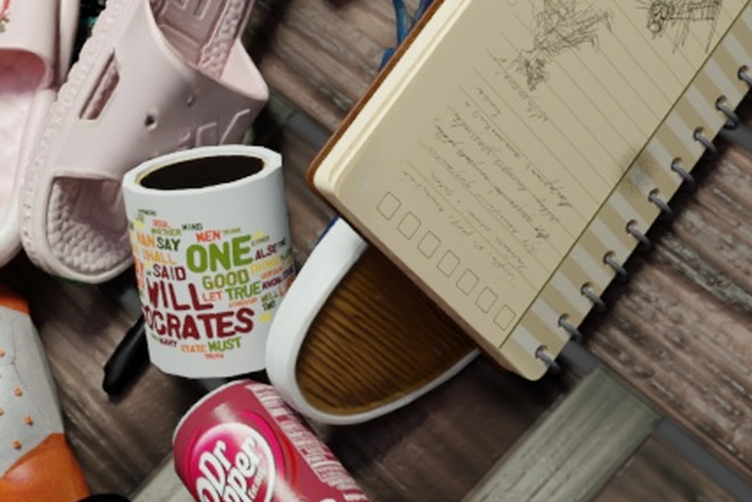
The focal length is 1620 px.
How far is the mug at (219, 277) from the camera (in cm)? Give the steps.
Edge pixels: (207, 147), (207, 379)
Physical size: about 11.1 cm
Apparent size = 379 - 147 = 232 px
Distance = focal length * physical size / apparent size = 1620 * 11.1 / 232 = 77.5 cm
